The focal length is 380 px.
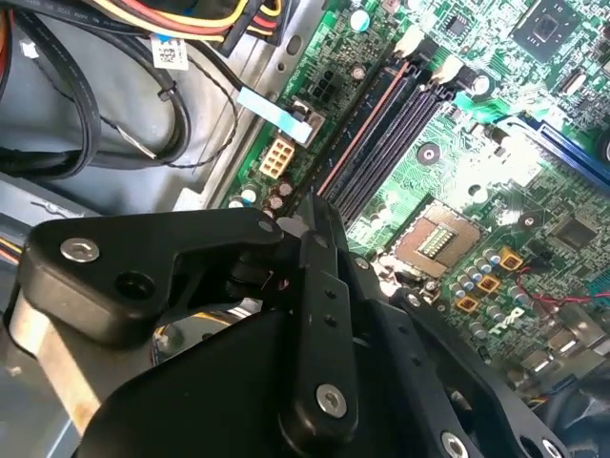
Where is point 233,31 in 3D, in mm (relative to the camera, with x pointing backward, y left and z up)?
(-120, 23, 63)

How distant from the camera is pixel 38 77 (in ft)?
0.611

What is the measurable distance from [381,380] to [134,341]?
0.049 m

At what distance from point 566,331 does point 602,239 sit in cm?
6.8

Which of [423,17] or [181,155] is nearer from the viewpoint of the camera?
[423,17]

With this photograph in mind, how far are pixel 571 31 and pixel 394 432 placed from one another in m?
0.189

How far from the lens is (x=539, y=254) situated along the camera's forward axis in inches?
8.70

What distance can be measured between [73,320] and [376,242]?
17.6 centimetres

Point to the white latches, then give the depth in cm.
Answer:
(413,42), 15.2 cm

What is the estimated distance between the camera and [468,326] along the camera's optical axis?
251 mm

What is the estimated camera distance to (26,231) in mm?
168

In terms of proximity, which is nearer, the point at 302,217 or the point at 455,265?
the point at 302,217

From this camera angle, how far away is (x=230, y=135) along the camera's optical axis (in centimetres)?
20.0

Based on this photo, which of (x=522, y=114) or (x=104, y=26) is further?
(x=522, y=114)

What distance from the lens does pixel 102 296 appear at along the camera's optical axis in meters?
0.063

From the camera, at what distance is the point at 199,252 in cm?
8.7

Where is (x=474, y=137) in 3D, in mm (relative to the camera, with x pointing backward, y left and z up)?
(-190, -86, 46)

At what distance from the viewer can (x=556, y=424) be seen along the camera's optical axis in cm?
20.6

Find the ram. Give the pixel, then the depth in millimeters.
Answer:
(357, 134), 155 millimeters
